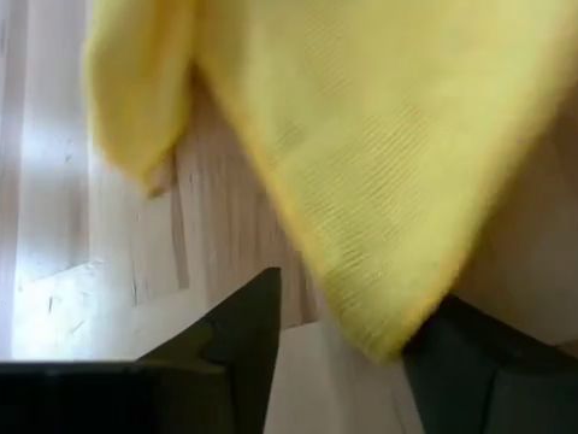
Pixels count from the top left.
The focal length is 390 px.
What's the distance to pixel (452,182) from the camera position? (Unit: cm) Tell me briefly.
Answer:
The distance from the camera to pixel (452,182) is 9.2 cm.
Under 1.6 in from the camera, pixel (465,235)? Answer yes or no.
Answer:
No
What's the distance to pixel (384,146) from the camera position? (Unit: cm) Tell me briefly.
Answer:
Along the camera's viewing axis, pixel (384,146) is 10.1 cm out.
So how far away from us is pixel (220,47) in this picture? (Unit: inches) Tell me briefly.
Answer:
Relative to the camera, pixel (220,47) sits at a depth of 5.1 in.
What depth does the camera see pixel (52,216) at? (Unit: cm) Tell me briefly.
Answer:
Seen from the camera, pixel (52,216) lies at a depth of 15.6 cm.
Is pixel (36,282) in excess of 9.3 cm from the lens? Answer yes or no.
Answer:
Yes
